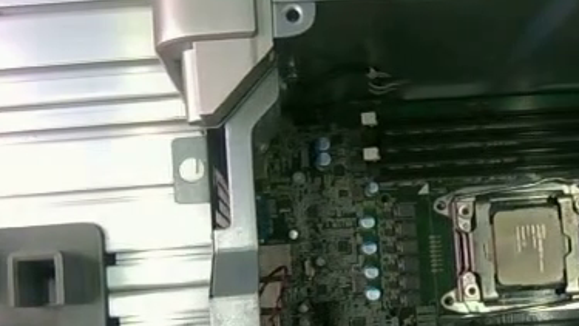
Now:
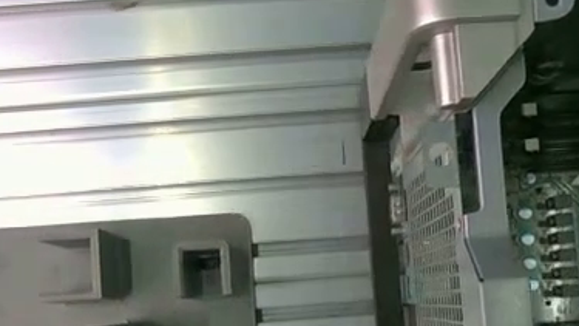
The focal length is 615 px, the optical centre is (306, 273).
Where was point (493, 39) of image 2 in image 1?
[230, 56]
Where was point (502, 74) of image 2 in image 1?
[253, 90]
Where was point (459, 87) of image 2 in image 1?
[197, 104]
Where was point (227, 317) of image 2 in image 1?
[77, 325]
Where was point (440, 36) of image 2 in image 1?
[186, 52]
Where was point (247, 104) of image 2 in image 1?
[102, 114]
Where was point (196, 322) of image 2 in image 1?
out of view
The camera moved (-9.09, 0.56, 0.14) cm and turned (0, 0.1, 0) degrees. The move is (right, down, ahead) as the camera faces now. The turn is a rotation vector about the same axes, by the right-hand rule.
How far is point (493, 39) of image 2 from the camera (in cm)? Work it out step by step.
In image 1: (230, 56)
Lens distortion: small
Corrected for the turn = (230, 56) rotated by (0, -0.1, 0) degrees = (229, 56)
Disparity in x = 229 - 493 = -264 px
Pixels from centre = 229 - 306 = -77 px
Depth = (focal length * move right - pixels from centre * move ahead) / disparity = (615 * (-9.09) - (-77) * 0.14) / (-264) = (-5590.35 - (-10.78)) / (-264) = -5579.57 / (-264) = 21.1 cm
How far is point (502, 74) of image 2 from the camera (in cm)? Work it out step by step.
In image 1: (253, 90)
Lens distortion: small
Corrected for the turn = (253, 90) rotated by (0, -0.1, 0) degrees = (252, 90)
Disparity in x = 252 - 502 = -250 px
Pixels from centre = 252 - 306 = -54 px
Depth = (focal length * move right - pixels from centre * move ahead) / disparity = (615 * (-9.09) - (-54) * 0.14) / (-250) = (-5590.35 - (-7.56)) / (-250) = -5582.79 / (-250) = 22.3 cm
